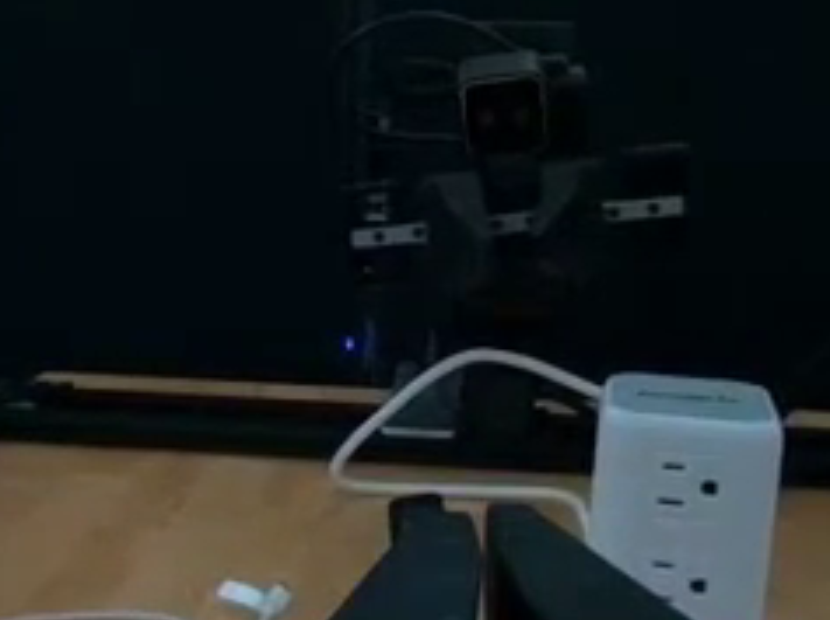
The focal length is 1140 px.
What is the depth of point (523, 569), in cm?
8.8
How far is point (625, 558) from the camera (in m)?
0.409
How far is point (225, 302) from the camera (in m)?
1.282
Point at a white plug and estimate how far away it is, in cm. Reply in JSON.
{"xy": [691, 429], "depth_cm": 39.7}
